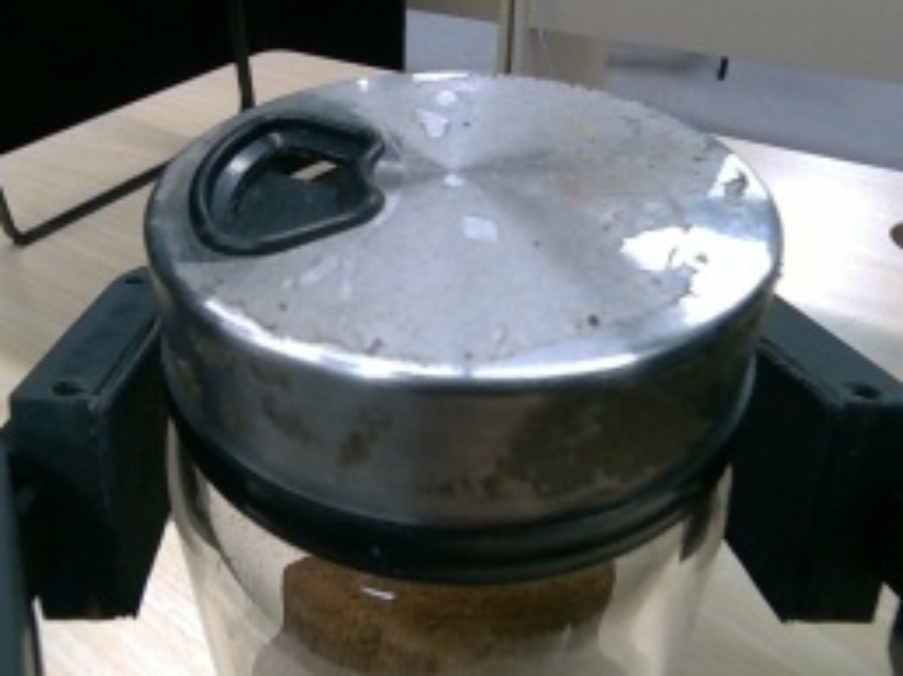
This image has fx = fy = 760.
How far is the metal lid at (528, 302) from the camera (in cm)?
6.1
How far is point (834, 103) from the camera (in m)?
2.134
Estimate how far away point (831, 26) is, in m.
1.402
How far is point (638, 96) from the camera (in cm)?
224.2
